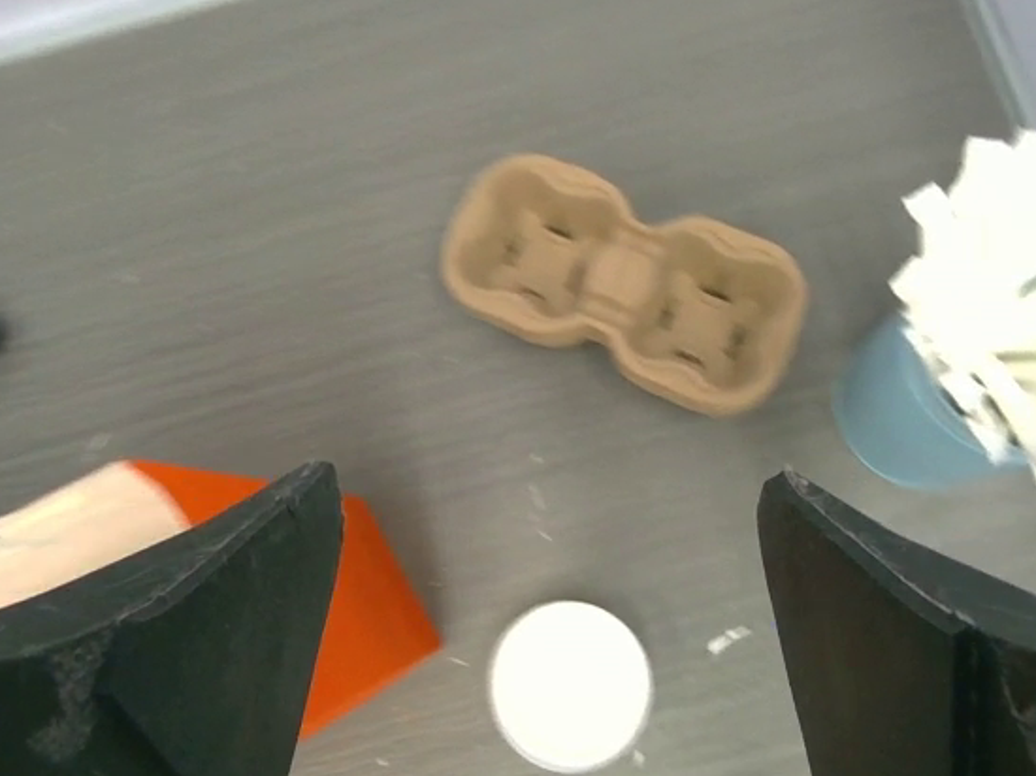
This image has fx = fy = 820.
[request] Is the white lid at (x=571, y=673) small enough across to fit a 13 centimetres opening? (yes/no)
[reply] yes
